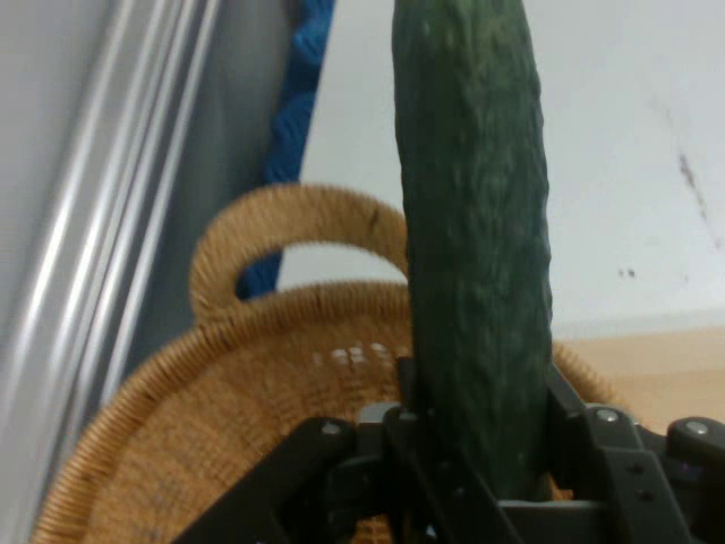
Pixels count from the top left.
Need depth of pixel x=499, y=366 from the camera. Measure in mm. Digits only.
Answer: 137
If I'm looking through this camera, how far away is pixel x=218, y=304 in mm? Digits only.
Answer: 282
Guess how far pixel x=308, y=309 is from the lens. Measure in mm. Digits only.
Answer: 295
Is pixel x=677, y=312 more distant from the camera than 200 mm?
Answer: yes
pixel x=240, y=224 or pixel x=665, y=349 nearer to camera
Answer: pixel x=240, y=224
how far is pixel x=665, y=349 from pixel x=240, y=224 in real life
Measure in mm. Digits only.
Answer: 205
